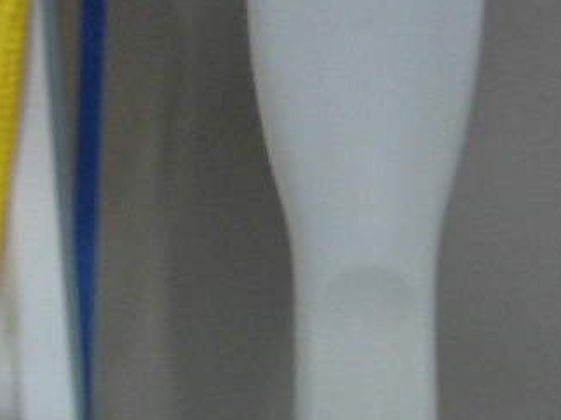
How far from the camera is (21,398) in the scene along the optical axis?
1.073 feet

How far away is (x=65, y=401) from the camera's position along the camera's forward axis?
1.066 ft

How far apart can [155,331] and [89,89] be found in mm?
98

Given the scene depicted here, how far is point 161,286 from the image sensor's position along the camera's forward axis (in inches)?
12.47

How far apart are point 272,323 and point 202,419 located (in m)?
0.05

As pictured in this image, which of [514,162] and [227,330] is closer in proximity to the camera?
[514,162]

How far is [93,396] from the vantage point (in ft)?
1.07

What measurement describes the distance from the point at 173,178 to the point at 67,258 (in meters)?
0.05

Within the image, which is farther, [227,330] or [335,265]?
[227,330]

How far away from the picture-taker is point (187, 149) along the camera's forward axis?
310 mm

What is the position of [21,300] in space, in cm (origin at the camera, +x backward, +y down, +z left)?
(-32.1, 3.6, 10.3)

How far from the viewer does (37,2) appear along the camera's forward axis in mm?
298

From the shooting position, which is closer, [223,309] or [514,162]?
[514,162]

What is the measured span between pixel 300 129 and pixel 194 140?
18.1 centimetres

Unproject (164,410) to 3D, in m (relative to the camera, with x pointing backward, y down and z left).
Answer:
(-0.323, 0.081, 0.047)

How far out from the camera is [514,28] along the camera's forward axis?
0.949 feet

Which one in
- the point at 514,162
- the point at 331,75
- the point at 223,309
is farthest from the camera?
the point at 223,309

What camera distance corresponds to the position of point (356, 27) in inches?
5.08

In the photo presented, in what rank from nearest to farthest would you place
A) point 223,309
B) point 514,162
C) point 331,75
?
1. point 331,75
2. point 514,162
3. point 223,309

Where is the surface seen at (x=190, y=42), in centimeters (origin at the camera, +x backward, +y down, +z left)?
(-30.6, -6.2, 3.4)

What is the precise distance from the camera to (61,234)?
1.035 feet

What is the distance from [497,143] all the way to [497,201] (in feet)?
0.07
